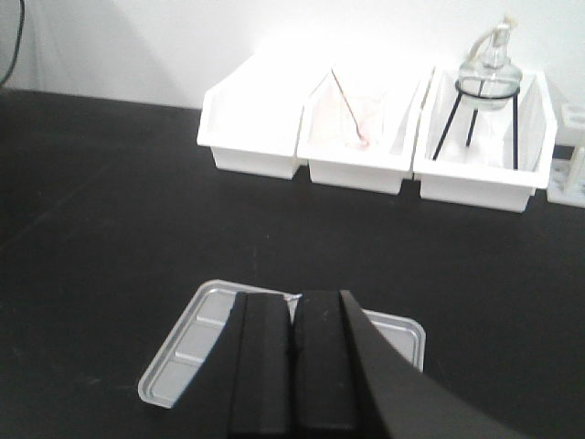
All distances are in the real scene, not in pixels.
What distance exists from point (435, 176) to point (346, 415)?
554 millimetres

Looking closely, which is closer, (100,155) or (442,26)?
(442,26)

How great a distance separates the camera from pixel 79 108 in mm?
952

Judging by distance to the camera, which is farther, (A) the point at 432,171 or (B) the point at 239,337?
(A) the point at 432,171

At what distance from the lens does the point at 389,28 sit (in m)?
0.719

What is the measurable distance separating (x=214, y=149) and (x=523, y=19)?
0.488m

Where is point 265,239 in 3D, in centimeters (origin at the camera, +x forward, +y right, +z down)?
(57.2, -3.3, 4.2)

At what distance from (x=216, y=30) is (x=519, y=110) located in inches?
20.84

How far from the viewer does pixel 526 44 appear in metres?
0.671

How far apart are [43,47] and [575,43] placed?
1001 millimetres

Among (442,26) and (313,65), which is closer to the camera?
(442,26)

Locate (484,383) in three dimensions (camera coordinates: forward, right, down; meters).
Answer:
(0.397, 0.169, 0.155)

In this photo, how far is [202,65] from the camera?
872 mm

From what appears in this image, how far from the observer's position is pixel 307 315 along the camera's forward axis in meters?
0.102

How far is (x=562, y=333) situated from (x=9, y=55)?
1.149 meters

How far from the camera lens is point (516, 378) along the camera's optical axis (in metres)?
0.399

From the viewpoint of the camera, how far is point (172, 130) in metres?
0.844

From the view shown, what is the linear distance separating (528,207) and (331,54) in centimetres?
39.9

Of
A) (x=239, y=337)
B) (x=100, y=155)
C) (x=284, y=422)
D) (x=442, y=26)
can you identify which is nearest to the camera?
(x=284, y=422)

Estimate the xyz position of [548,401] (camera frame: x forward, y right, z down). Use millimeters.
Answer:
(381, 216, 164)

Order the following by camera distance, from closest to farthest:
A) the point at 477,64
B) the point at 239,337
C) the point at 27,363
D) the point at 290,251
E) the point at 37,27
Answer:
the point at 239,337 < the point at 27,363 < the point at 290,251 < the point at 477,64 < the point at 37,27

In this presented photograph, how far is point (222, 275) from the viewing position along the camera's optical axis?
52.2 cm

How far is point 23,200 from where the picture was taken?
2.222 ft
